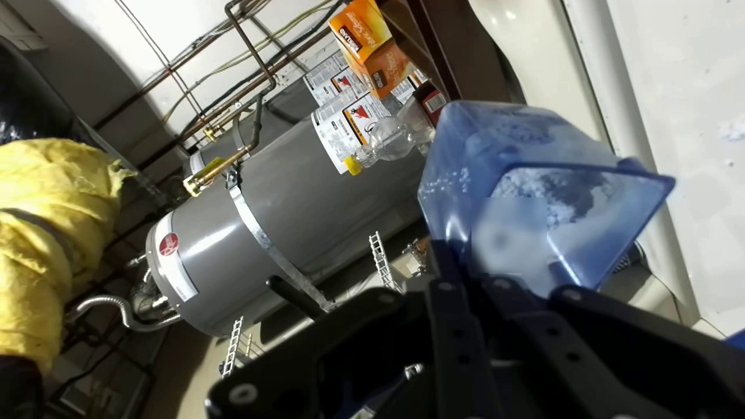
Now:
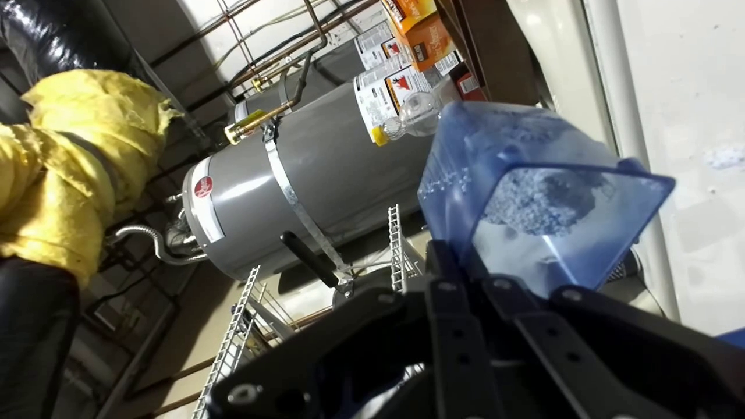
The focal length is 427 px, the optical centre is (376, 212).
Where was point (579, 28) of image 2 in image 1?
[562, 27]
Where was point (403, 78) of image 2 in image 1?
[360, 107]
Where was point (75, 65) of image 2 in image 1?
[13, 137]
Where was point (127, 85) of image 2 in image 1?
[72, 151]
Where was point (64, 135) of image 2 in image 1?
[8, 211]
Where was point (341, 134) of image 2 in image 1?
[307, 170]
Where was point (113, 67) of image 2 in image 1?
[54, 134]
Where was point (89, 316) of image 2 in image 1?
[54, 405]
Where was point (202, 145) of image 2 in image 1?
[158, 203]
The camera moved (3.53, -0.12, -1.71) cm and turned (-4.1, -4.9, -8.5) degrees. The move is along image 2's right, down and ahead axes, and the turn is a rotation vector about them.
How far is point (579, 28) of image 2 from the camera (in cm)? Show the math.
Match in image 1: (562, 27)
Lens distortion: small
Without the rotation = (562, 27) rotated by (4.1, 4.9, 8.5) degrees = (645, 15)
Shift in x = 645 - 579 = 66 px
Pixels from centre = 645 - 376 = 269 px
Depth = (focal length * move right - pixels from centre * move ahead) / shift = (427 * 3.53 - 269 * (-1.71)) / 66 = (1507.31 - (-459.99)) / 66 = 1967.3 / 66 = 29.8 cm
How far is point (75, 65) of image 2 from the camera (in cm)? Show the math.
Match in image 1: (13, 137)
Lens distortion: small
Without the rotation = (13, 137) rotated by (4.1, 4.9, 8.5) degrees = (82, 63)
Shift in x = 82 - 75 = 7 px, too small to triangulate
Estimated depth ≈ 149.2 cm
